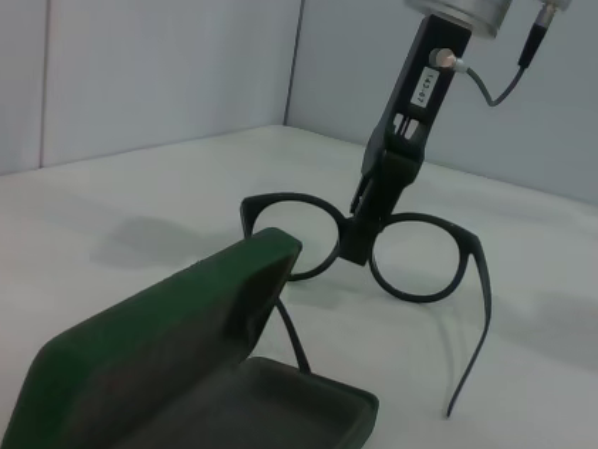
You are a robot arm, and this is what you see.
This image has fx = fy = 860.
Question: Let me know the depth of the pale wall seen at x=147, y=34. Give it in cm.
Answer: 73.6

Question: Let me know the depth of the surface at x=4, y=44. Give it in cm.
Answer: 60.1

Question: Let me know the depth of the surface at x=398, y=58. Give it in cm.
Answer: 92.7

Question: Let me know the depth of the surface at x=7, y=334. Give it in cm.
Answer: 41.4

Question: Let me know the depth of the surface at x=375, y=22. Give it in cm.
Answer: 93.0

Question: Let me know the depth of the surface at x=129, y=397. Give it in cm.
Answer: 28.8

